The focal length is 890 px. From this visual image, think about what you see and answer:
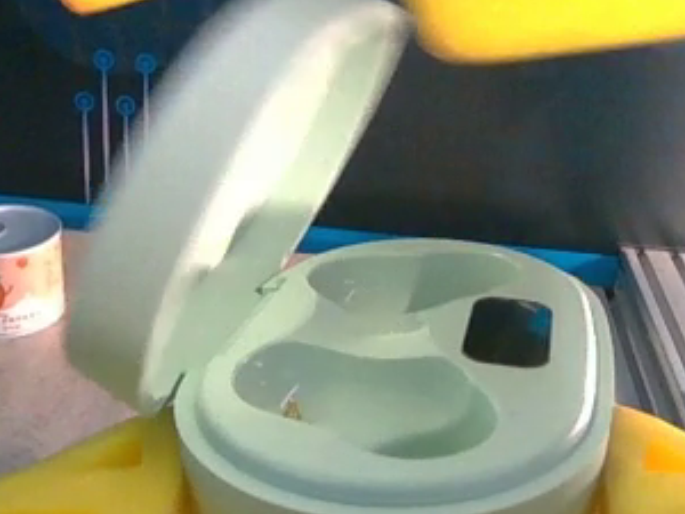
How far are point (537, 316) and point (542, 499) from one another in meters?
0.02

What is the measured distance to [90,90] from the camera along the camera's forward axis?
0.77 meters

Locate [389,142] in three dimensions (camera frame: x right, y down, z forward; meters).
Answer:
(0.040, -0.098, 0.755)

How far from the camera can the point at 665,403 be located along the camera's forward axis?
593 millimetres

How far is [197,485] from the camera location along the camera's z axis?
3.02 inches

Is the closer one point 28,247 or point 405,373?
point 405,373

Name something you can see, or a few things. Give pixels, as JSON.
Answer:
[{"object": "mint-green charging case", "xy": [393, 453]}]

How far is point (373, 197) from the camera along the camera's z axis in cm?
77.9

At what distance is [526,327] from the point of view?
0.285 ft

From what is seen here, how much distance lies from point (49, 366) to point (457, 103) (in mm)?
374

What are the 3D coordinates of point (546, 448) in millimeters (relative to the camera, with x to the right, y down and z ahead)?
(16, 15, 71)

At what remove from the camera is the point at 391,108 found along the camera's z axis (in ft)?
2.43

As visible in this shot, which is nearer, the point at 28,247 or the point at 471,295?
the point at 471,295

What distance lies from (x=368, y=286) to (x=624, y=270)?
2.264 ft

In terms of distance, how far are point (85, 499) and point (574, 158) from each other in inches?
27.90

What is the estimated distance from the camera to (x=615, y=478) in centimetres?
7.6

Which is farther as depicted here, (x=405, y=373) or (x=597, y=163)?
(x=597, y=163)

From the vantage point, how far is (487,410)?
76 millimetres
